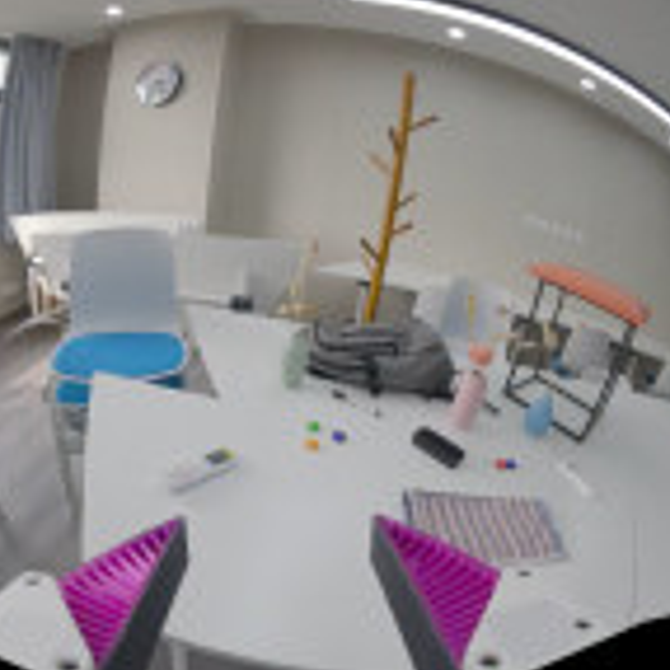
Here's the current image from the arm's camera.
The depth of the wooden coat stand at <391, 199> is 1.57 meters.
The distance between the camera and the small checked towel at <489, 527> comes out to 0.70 meters.
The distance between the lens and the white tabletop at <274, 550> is 0.58 meters.
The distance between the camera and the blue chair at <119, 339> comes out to 1.30 meters.
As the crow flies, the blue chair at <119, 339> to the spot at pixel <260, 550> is 1.02 meters.
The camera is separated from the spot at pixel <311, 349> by 1.18 meters.
